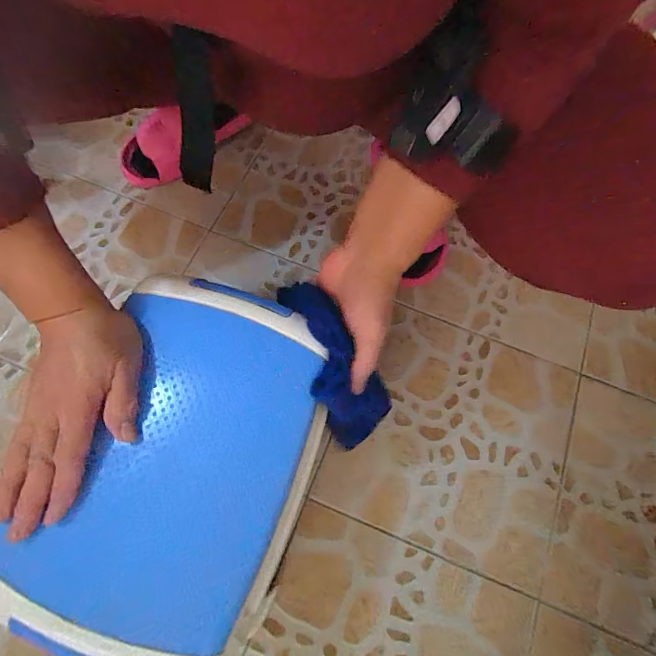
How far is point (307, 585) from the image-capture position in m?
0.455

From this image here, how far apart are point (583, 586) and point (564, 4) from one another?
22.84 inches

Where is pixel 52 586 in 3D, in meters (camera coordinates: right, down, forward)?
(-0.192, 0.180, 0.275)

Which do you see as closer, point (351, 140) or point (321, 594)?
point (321, 594)

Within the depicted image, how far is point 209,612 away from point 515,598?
375mm

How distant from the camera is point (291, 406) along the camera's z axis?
337 millimetres

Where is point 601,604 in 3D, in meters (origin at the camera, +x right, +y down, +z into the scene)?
(0.325, 0.328, 0.462)

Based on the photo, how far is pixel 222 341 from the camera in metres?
0.356

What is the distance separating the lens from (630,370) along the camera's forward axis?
0.559 m

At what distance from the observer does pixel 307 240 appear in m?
0.619

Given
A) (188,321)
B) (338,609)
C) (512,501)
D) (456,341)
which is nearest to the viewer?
(188,321)

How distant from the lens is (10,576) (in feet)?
0.907

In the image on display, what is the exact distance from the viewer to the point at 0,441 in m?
0.506

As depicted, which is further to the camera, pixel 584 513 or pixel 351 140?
pixel 351 140

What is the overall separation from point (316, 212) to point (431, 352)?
0.285 metres

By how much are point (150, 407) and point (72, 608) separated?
143 millimetres

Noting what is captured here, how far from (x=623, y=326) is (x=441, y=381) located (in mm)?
296

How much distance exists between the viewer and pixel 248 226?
63.4 cm

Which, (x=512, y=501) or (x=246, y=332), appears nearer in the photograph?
(x=246, y=332)

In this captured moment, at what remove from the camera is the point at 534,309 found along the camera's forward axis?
589 millimetres

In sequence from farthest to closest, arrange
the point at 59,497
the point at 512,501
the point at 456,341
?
1. the point at 456,341
2. the point at 512,501
3. the point at 59,497

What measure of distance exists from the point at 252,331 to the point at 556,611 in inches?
18.95

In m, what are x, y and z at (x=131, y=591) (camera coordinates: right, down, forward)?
(-0.141, 0.189, 0.283)
